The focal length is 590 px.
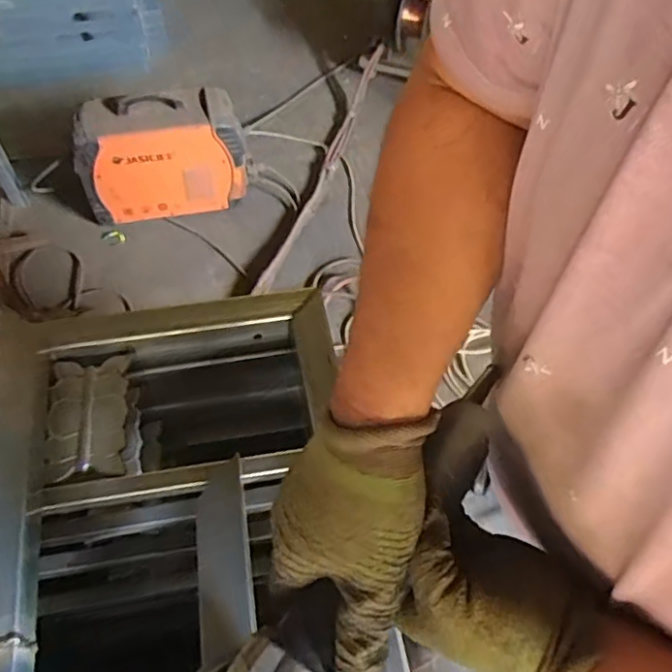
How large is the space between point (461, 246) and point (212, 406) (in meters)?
0.45

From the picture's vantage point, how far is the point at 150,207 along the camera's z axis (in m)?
1.68

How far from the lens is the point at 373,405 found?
1.096 feet

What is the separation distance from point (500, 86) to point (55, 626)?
2.443 ft

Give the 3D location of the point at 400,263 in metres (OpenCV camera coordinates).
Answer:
(0.038, -0.043, 0.343)

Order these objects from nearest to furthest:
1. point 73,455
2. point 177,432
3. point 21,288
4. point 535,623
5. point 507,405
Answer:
point 535,623 → point 507,405 → point 73,455 → point 177,432 → point 21,288

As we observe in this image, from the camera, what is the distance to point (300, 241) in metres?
1.72

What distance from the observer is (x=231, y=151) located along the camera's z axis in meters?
1.62

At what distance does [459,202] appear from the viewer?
1.137 feet

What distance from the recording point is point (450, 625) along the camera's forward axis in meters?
0.34

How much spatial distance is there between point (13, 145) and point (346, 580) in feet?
6.21

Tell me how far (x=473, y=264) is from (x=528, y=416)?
9.7 centimetres

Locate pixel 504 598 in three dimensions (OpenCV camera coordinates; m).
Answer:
(0.092, 0.143, 0.337)

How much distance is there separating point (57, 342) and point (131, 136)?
106.2cm

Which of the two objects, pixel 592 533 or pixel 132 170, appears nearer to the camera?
pixel 592 533

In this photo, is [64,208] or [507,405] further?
[64,208]

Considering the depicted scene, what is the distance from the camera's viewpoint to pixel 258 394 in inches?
28.35

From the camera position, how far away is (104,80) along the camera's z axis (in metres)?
2.01

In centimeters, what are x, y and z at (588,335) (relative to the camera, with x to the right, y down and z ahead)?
(11.8, -0.1, 28.0)

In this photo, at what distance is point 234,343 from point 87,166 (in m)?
1.12

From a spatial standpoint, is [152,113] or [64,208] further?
[64,208]

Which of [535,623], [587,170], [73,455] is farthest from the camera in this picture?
[73,455]

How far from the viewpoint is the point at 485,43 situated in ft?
0.97
